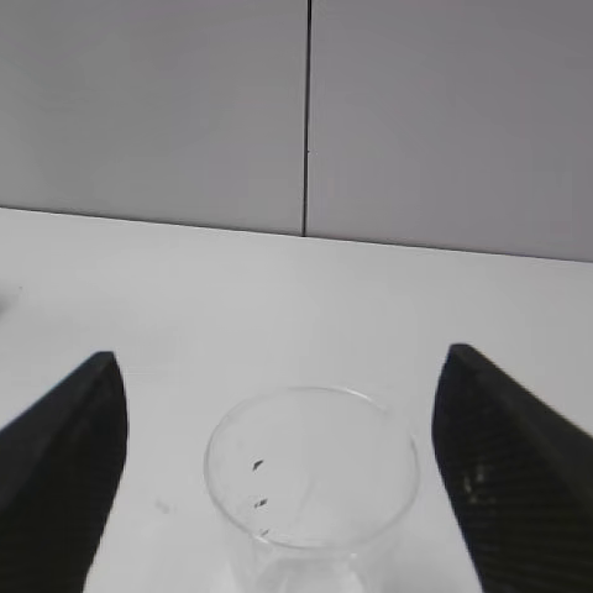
(1) distance camera the cup @ x=311, y=475
Report lengths in millimetres. Digits only.
Solution: 306
(2) in gripper frame, up/down to the cup @ x=311, y=475? Report lengths in millimetres.
Solution: 145 down
(3) How far is the cup @ x=311, y=475 displaced sideways from the gripper fingers? Report lengths in millimetres.
Solution: 16 to the right
